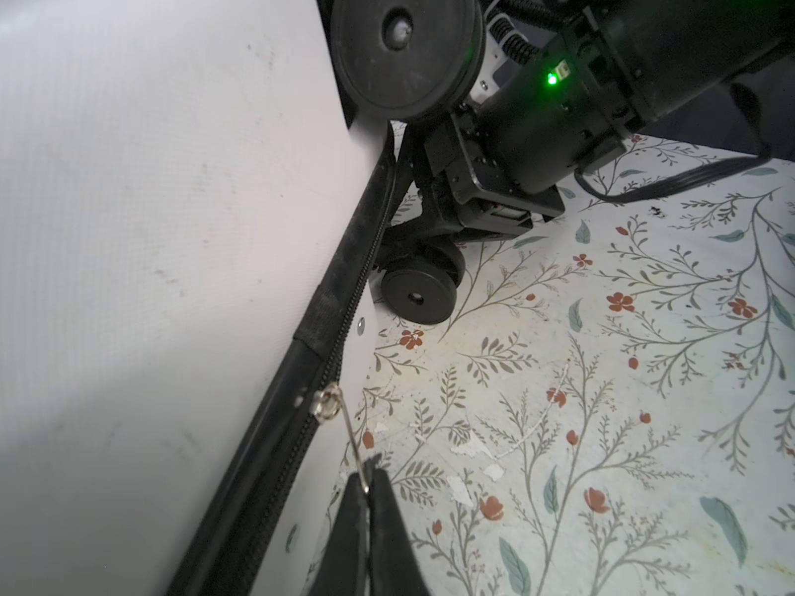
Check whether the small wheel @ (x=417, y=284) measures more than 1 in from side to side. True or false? true
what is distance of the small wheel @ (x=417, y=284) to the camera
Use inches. About 9.4 in from the camera.
